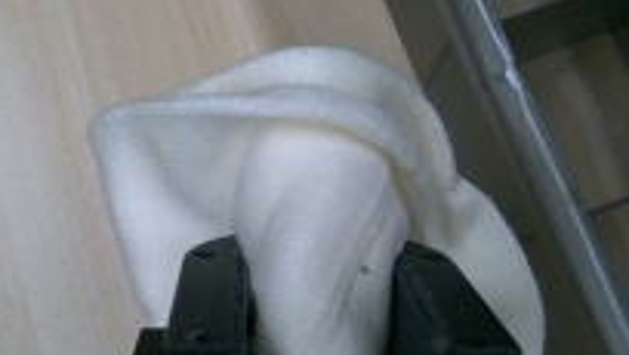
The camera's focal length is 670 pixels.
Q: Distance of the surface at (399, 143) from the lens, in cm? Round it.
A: 10 cm from the camera.
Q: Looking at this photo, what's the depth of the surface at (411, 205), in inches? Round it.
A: 4 in or so.
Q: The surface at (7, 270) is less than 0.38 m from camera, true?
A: Yes
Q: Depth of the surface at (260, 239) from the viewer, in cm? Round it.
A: Close to 10 cm.
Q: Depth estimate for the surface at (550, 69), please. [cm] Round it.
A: Roughly 25 cm from the viewpoint.
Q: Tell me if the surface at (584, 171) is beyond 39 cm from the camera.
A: No
